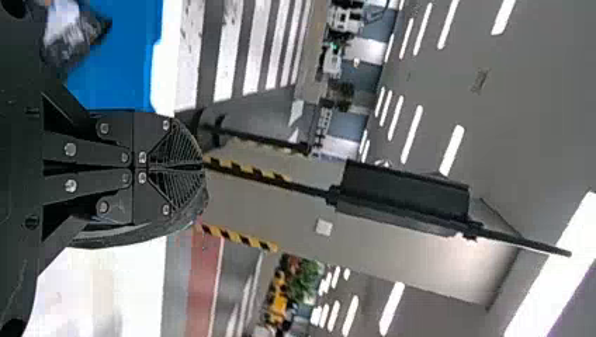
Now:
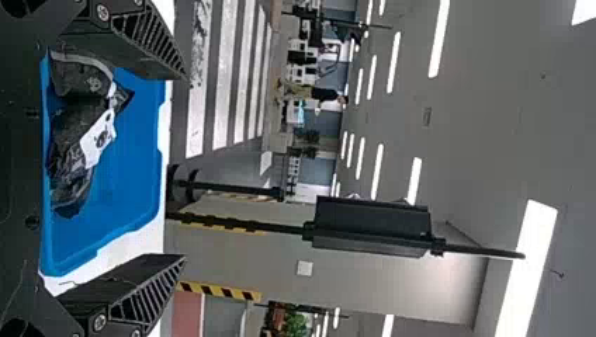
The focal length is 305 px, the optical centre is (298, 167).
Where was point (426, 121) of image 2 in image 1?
[478, 86]
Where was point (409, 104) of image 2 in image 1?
[461, 65]
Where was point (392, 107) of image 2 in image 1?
[441, 66]
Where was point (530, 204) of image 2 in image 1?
[589, 196]
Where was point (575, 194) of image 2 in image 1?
out of view
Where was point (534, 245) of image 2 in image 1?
[585, 245]
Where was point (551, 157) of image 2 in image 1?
out of view
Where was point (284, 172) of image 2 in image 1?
[314, 123]
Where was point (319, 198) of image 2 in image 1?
[349, 162]
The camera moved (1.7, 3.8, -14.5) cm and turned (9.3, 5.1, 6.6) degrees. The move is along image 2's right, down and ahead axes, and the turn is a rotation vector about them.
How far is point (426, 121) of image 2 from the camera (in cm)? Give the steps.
In image 1: (478, 86)
Lens distortion: small
With the camera's turn undone = (478, 86) rotated by (-9.3, -5.1, -6.6) degrees = (431, 123)
Disparity in x = 431 - 426 = 5 px, too small to triangulate
Depth by eye ≈ 441.9 cm
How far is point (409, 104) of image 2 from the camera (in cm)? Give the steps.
In image 1: (461, 65)
Lens distortion: small
With the camera's turn undone = (461, 65) rotated by (-9.3, -5.1, -6.6) degrees = (413, 106)
Disparity in x = 413 - 409 = 4 px, too small to triangulate
Depth by eye ≈ 529.1 cm
